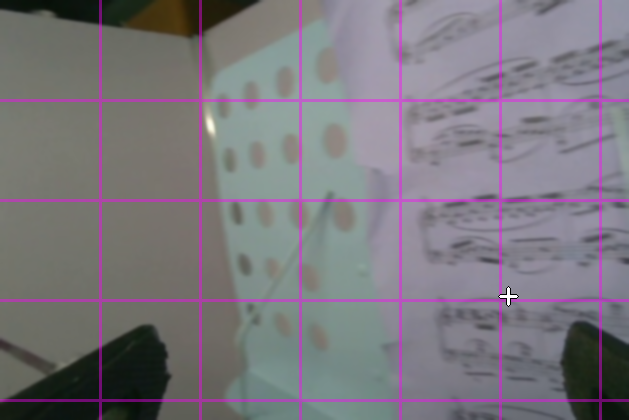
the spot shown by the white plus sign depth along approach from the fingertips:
67 mm.
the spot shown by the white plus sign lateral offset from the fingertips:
Right by 58 mm.
